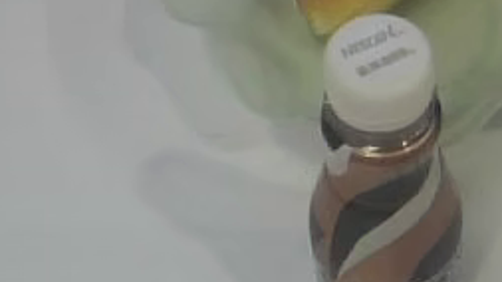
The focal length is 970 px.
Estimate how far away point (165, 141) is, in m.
0.462
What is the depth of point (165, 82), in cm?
47.8
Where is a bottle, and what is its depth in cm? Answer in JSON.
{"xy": [383, 219], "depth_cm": 31.8}
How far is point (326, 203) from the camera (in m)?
0.328
